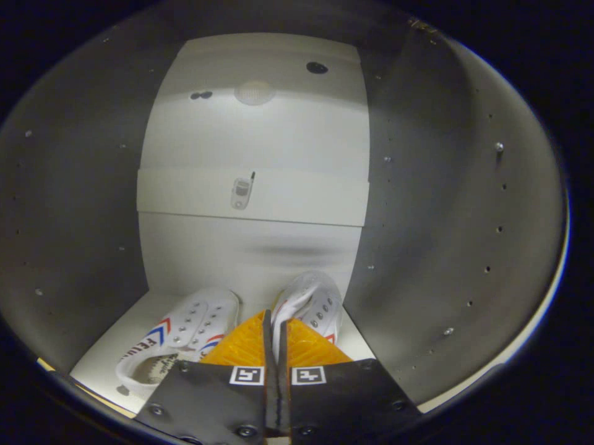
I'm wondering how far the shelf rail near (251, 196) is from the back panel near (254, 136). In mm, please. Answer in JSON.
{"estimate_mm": 96}
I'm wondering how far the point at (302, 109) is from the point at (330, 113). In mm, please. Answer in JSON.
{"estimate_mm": 41}
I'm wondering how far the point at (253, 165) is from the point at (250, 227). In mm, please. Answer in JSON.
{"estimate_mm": 95}
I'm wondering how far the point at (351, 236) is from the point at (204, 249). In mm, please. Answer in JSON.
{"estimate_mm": 214}
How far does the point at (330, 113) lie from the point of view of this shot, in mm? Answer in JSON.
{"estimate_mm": 253}
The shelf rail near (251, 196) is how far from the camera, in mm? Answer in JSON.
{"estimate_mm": 259}
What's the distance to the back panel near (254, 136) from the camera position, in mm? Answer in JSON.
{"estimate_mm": 245}
